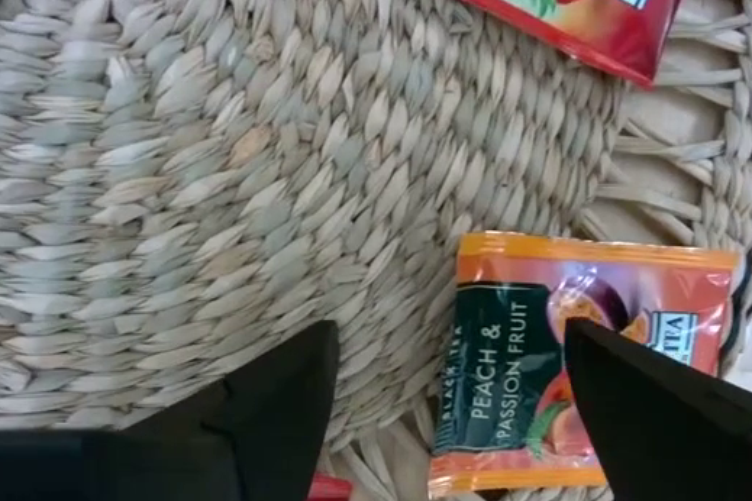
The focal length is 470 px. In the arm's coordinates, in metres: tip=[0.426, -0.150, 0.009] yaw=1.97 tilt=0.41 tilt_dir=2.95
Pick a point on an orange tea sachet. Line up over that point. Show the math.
Orange tea sachet: at (648, 290)
Where the gripper would land: (455, 343)
Error right in the picture ≈ 0.049 m
Error up in the picture ≈ 0.012 m
Picture right, in the arm's axes = (cos(yaw), sin(yaw)) = (cos(1.97), sin(1.97)) = (-0.389, 0.921)
Picture up, in the arm's axes = (-sin(yaw), cos(yaw)) = (-0.921, -0.389)
Move = error right · picture right + error up · picture up = 0.049 · (-0.389, 0.921) + 0.012 · (-0.921, -0.389) = (-0.030, 0.040) m
Target = tip + move = (0.426, -0.150) + (-0.030, 0.040) = (0.396, -0.110) m
Length of the move = √((-0.030)² + 0.040²) = 0.050 m
Lined up to begin with (within 0.02 m)? 0.050 ≥ 0.02, so no
